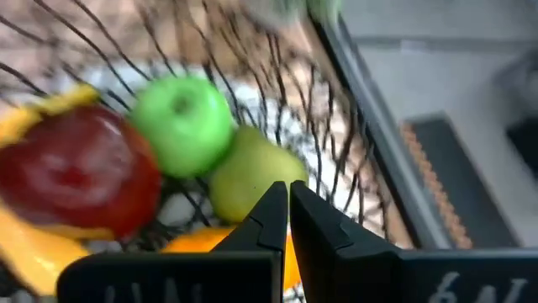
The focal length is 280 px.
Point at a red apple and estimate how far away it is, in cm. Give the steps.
Pixel: (81, 176)
Edge pixels: (71, 226), (89, 106)
Apparent span = √((89 − 71)² + (226 − 106)²) = 121 px
Physical span ≈ 6.6 cm
Depth = focal length × physical span / apparent span = 280 × 6.6 / 121 = 15.3 cm
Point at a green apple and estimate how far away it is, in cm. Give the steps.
Pixel: (181, 118)
Edge pixels: (159, 79), (212, 166)
Apparent span = √((212 − 159)² + (166 − 79)²) = 102 px
Physical span ≈ 7.5 cm
Depth = focal length × physical span / apparent span = 280 × 7.5 / 102 = 20.6 cm
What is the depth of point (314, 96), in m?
0.349
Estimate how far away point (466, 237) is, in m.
1.412
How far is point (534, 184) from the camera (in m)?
1.873
